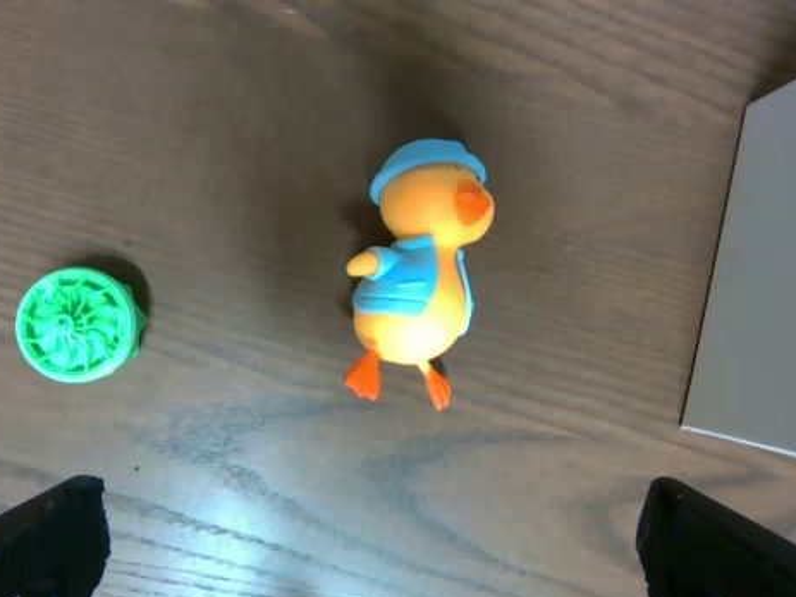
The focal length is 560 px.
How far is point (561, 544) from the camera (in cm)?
29.2
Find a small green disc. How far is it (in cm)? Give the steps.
Location: (79, 317)
Endpoints: (23, 354), (131, 296)
Apparent size = sqrt((131 - 23)**2 + (354 - 296)**2) = 123 px
True size ~ 5.3 cm
Depth = focal length * true size / apparent size = 560 * 5.3 / 123 = 24.1 cm
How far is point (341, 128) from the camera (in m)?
0.291
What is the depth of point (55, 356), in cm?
24.8
